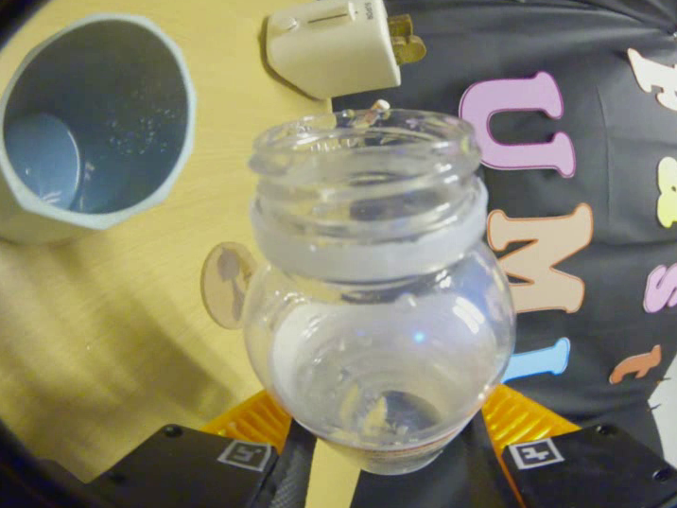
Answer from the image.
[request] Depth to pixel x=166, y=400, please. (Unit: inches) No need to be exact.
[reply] About 7 in from the camera.
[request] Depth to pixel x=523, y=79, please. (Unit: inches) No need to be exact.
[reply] About 23 in from the camera.
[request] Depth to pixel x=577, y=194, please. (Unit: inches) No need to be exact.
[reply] About 24 in from the camera.
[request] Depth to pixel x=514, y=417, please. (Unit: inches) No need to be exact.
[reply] About 3 in from the camera.
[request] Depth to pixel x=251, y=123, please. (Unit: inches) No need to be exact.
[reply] About 12 in from the camera.
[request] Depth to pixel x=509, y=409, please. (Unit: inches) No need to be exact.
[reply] About 4 in from the camera.
